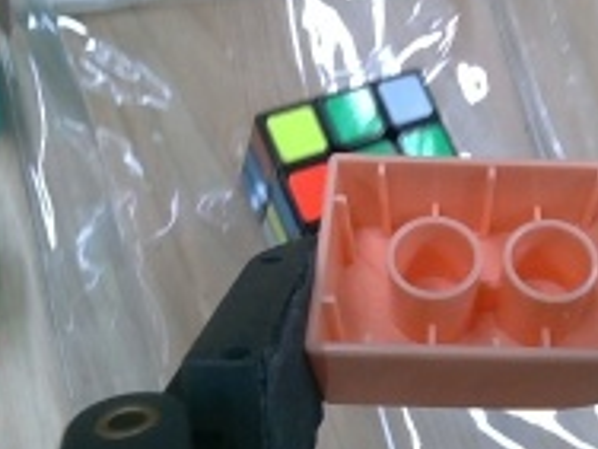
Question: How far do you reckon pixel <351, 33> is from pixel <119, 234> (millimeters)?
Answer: 119

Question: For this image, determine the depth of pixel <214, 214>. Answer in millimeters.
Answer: 257

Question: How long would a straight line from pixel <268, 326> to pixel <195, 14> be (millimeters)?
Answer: 225

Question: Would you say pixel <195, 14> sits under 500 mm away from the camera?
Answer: yep

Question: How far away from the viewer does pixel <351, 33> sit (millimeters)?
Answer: 283

